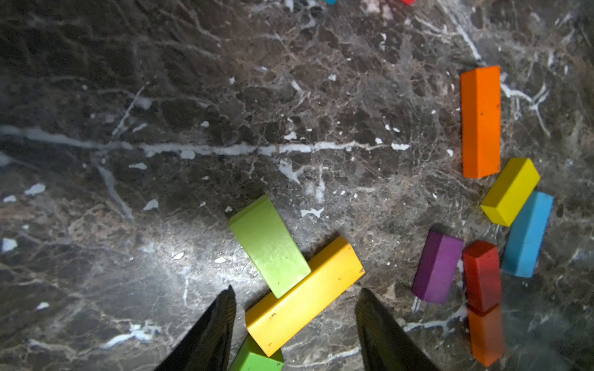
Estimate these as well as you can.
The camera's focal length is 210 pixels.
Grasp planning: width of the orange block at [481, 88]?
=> 0.033 m.
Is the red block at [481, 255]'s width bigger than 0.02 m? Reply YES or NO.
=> YES.
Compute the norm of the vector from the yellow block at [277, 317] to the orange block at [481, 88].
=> 0.239 m.
